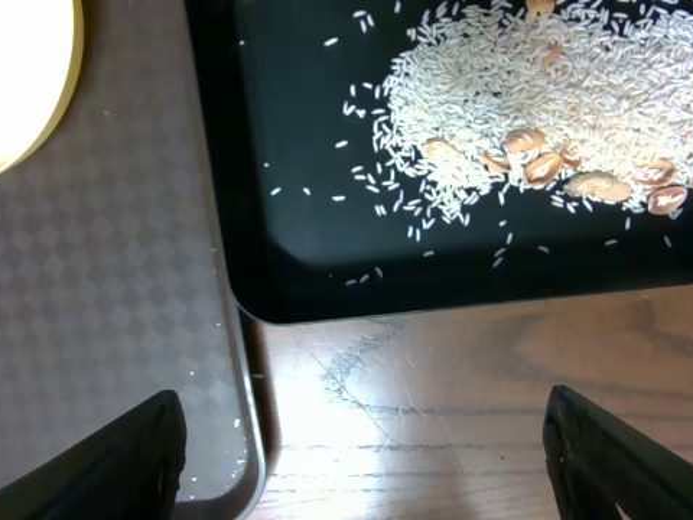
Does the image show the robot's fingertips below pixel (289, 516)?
No.

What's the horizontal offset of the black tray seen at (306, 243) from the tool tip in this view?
For the black tray seen at (306, 243): 0.028 metres to the left.

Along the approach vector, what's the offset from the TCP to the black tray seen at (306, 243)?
The black tray seen at (306, 243) is 0.166 metres ahead.

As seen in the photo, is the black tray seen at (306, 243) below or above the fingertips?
In the photo, the black tray seen at (306, 243) is above the fingertips.

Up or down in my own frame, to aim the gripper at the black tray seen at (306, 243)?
In the end effector's frame, the vertical direction toward the black tray seen at (306, 243) is down.

